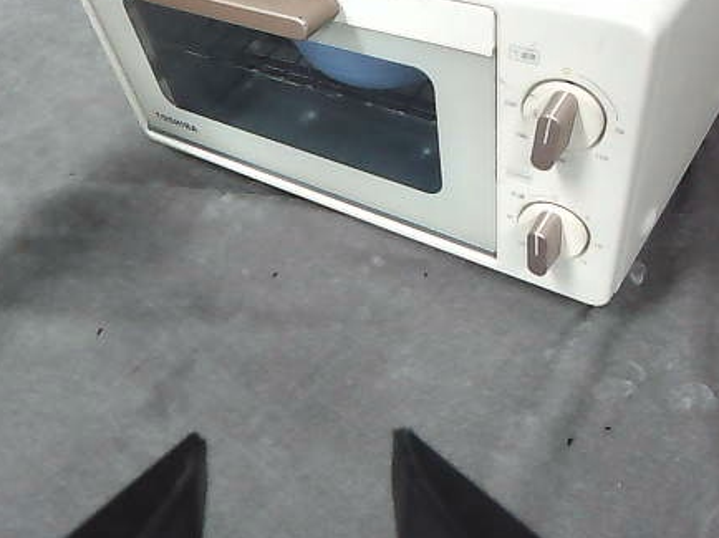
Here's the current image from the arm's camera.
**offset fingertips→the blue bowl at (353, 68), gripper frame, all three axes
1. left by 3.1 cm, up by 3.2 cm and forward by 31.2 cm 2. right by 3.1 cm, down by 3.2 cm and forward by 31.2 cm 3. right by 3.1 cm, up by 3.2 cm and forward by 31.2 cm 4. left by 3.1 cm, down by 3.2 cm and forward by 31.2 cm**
3.

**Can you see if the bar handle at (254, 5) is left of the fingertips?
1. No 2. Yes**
2.

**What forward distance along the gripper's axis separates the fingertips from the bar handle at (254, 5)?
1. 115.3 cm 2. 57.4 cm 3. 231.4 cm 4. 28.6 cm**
4.

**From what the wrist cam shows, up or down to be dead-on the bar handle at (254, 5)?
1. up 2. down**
1.

